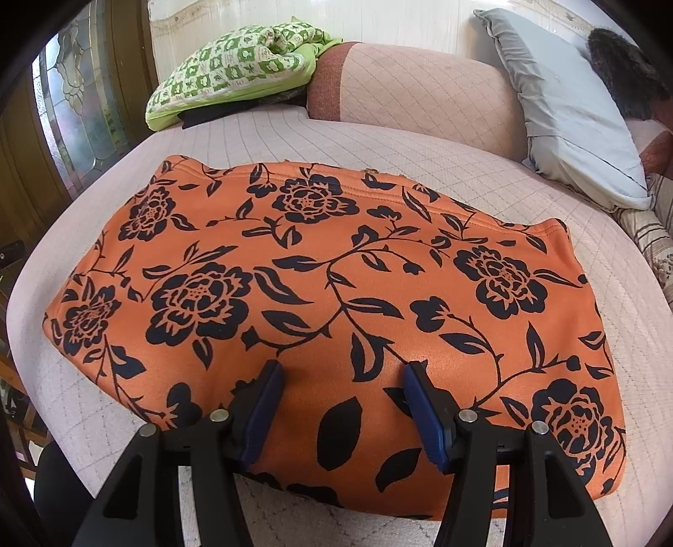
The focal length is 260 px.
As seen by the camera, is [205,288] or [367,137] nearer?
[205,288]

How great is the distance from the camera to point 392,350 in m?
0.133

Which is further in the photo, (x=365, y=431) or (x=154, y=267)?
(x=154, y=267)

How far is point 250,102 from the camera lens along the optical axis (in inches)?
19.12

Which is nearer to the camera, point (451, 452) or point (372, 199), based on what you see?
point (451, 452)

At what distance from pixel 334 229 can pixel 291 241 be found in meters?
0.035

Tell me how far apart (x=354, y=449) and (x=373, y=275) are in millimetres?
106

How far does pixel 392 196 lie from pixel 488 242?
0.100 metres

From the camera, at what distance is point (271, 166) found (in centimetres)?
24.6

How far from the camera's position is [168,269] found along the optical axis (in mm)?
169

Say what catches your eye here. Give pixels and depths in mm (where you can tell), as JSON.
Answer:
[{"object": "pink quilted bed", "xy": [421, 160], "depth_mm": 358}, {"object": "pink bolster", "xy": [421, 84], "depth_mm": 354}, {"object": "grey pillow", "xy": [568, 105]}]

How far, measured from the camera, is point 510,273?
0.562 ft

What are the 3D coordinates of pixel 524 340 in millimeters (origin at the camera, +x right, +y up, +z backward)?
(123, -31, -137)

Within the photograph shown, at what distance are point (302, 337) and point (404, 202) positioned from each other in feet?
0.539

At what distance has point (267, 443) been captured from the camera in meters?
0.103

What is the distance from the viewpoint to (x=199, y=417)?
0.105 m

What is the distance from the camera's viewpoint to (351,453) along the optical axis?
0.101 meters

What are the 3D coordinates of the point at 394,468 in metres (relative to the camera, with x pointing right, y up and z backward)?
(0.025, -0.079, -0.096)
